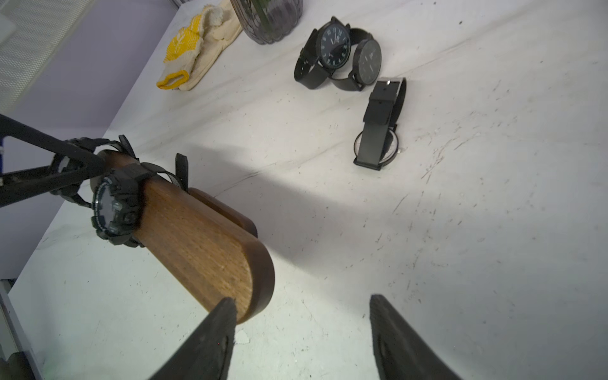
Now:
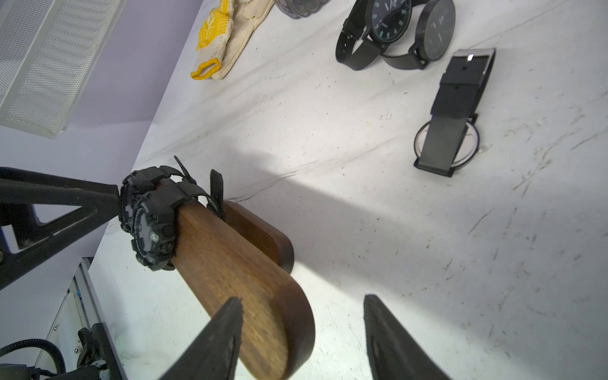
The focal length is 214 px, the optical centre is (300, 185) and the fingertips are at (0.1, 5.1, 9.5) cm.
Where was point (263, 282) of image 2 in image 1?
[232, 238]
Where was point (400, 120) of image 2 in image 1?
[344, 129]
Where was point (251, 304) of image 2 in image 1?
[221, 258]
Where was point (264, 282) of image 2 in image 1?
[233, 238]
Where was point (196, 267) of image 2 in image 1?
[165, 236]
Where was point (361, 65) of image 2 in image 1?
[314, 85]
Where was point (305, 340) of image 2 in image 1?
[266, 284]
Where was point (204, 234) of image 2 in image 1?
[176, 205]
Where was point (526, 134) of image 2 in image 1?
[428, 139]
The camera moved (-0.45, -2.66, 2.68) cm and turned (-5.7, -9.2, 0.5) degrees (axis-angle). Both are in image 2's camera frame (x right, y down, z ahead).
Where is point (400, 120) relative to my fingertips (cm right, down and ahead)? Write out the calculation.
Match in image 1: (344, 129)
Lens distortion: small
With the camera's turn undone = (344, 129) rotated by (5.7, 9.2, -0.5) degrees = (383, 102)
Shift in y = 102 - 120 = -18 px
Pixels from centre = 102 - 185 = -83 px
Depth = (focal length × move down - pixels from centre × move ahead) / shift = (214 × (-2.66) - (-83) × 2.68) / (-18) = (-569.24 - (-222.44)) / (-18) = -346.8 / (-18) = 19.3 cm
Right of the camera ≈ 9.1 cm
Down from the camera ≈ -5.5 cm
Offset = (right, down, depth) - fingertips = (9.1, -5.5, 19.3) - (0.1, 5.1, 9.5) = (9.0, -10.6, 9.8) cm
Between the fingers? no
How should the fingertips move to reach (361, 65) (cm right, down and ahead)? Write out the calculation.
Match in image 1: (314, 85)
Lens distortion: small
With the camera's turn undone = (314, 85) rotated by (5.7, 9.2, -0.5) degrees = (350, 54)
Shift in x = 350 - 361 = -11 px
Pixels from centre = 350 - 300 = 50 px
Depth = (focal length × move right - pixels from centre × move ahead) / shift = (214 × (-0.45) - 50 × 2.68) / (-11) = (-96.3 - 134) / (-11) = -230.3 / (-11) = 20.9 cm
Right of the camera ≈ 6.0 cm
Down from the camera ≈ -10.9 cm
Offset = (right, down, depth) - fingertips = (6.0, -10.9, 20.9) - (0.1, 5.1, 9.5) = (5.9, -16.0, 11.4) cm
Between the fingers? no
